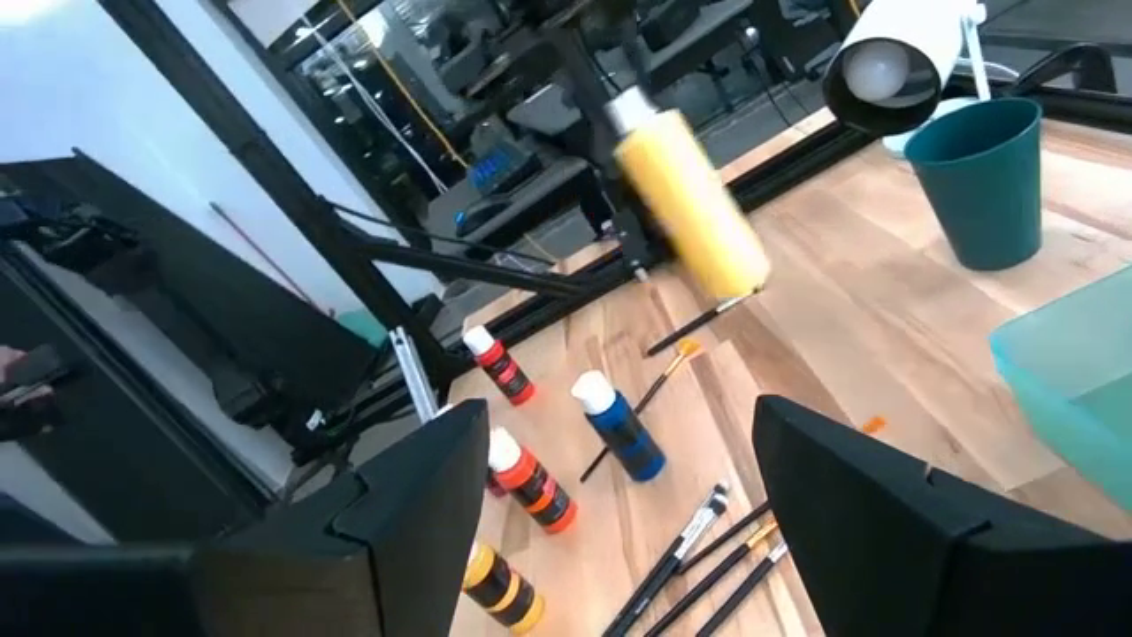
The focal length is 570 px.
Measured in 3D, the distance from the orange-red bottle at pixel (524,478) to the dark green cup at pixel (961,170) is 383 millimetres.
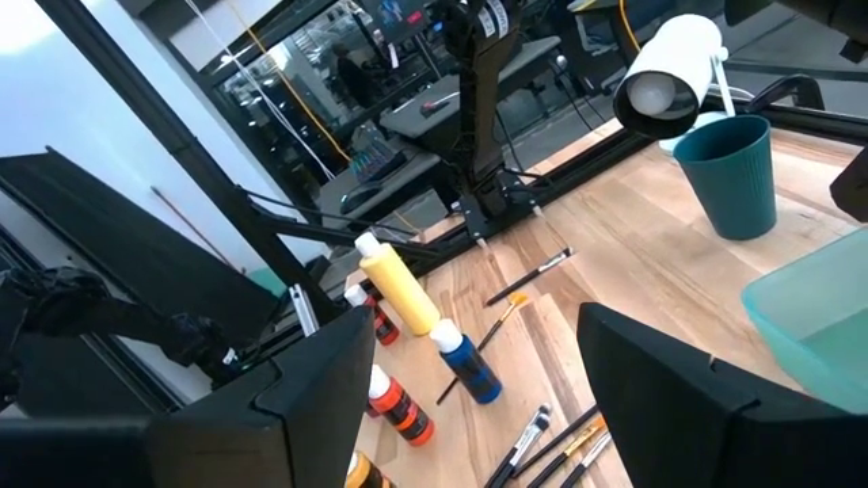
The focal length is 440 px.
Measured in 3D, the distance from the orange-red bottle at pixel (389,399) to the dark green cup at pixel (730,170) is 390 millimetres.
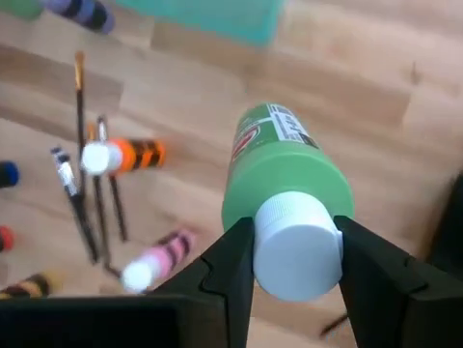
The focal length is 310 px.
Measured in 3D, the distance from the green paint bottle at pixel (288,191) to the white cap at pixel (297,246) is 23 millimetres.
